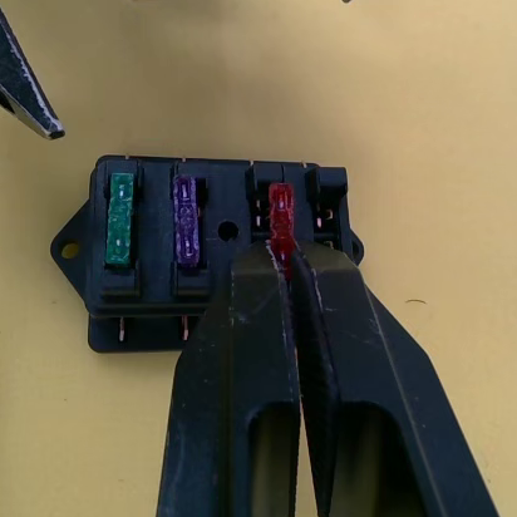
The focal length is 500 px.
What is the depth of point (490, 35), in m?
0.178
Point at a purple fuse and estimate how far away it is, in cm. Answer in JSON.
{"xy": [186, 212], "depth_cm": 11.2}
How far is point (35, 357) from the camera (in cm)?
11.9
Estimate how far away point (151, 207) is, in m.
0.115
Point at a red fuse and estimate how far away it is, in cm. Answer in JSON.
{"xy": [281, 192], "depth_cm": 11.2}
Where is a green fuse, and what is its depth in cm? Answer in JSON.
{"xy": [119, 212], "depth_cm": 10.9}
